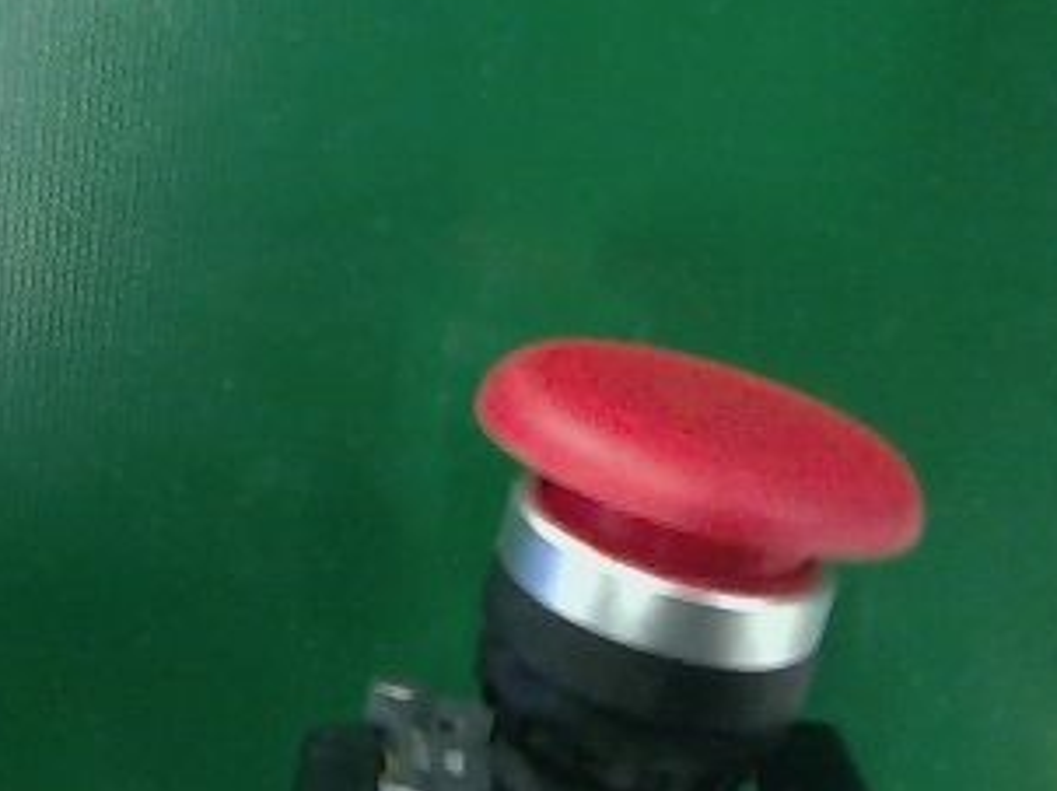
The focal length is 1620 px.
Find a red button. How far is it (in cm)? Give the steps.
Position in the image: (705, 474)
Endpoints: (481, 400), (913, 544)
Apparent span = √((913 − 481)² + (544 − 400)²) = 455 px
Actual span ≈ 4.0 cm
Depth = focal length × actual span / apparent span = 1620 × 4.0 / 455 = 14.2 cm
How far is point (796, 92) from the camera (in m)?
0.180
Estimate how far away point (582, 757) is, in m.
0.137
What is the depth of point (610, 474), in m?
0.137
